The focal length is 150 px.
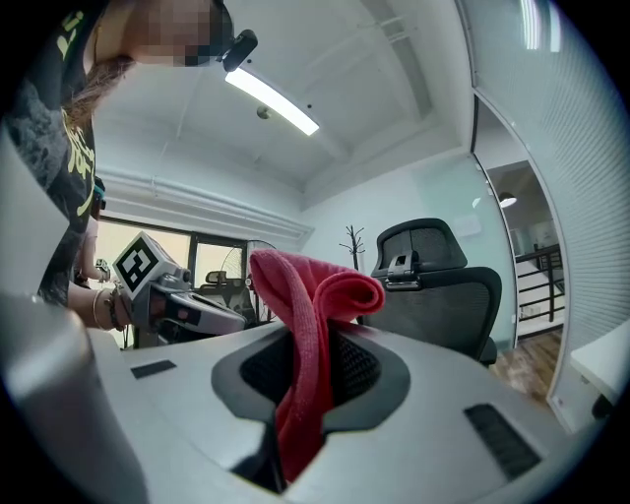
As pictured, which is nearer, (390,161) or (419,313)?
(419,313)

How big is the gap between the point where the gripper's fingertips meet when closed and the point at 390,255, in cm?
53.2

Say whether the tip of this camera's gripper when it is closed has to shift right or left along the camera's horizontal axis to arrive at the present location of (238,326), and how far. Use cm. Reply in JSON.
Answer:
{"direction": "left", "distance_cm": 9.1}

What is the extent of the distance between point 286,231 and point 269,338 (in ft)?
9.796

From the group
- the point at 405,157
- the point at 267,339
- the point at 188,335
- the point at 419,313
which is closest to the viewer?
the point at 267,339

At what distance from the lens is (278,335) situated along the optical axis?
0.255 ft

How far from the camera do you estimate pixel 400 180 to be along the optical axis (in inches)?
72.86

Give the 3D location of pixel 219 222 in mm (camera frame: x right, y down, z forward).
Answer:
(-1520, -407, 2101)

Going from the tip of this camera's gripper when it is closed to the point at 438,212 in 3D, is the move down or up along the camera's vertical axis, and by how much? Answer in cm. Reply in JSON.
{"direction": "up", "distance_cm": 49.2}

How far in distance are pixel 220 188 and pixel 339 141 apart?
7.376 feet

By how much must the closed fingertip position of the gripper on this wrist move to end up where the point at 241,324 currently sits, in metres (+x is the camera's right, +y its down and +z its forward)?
(-0.088, 0.045, 0.062)

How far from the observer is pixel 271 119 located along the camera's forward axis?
6.059 feet

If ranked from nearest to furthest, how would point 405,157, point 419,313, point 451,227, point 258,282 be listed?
1. point 258,282
2. point 419,313
3. point 451,227
4. point 405,157

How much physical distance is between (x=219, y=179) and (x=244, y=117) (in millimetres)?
1079

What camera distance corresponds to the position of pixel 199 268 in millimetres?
1964

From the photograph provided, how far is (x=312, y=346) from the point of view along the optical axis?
0.262ft

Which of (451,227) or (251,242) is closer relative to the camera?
(451,227)

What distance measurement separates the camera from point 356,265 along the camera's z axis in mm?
1965

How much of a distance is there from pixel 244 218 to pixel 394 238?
2220 mm

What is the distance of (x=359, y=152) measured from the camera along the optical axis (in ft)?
8.011

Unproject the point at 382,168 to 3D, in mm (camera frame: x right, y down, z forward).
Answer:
(1076, -1272, 2079)

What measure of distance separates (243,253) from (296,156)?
2137 millimetres

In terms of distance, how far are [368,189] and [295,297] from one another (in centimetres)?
249.0

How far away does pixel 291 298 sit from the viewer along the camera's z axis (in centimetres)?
8.6

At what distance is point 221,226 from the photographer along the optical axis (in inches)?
85.72

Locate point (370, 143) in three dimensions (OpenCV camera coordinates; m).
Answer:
(1.028, -1.945, 2.305)

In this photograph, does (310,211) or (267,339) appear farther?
(310,211)
